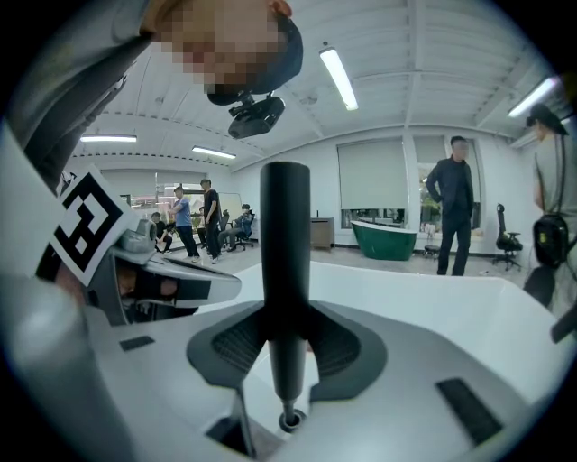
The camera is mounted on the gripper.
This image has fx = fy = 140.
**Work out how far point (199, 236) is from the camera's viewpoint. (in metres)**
3.35 m.

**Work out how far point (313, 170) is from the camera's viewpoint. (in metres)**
3.17 m.

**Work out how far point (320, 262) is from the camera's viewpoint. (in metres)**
2.29 m.

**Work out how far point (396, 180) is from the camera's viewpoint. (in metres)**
2.31 m.

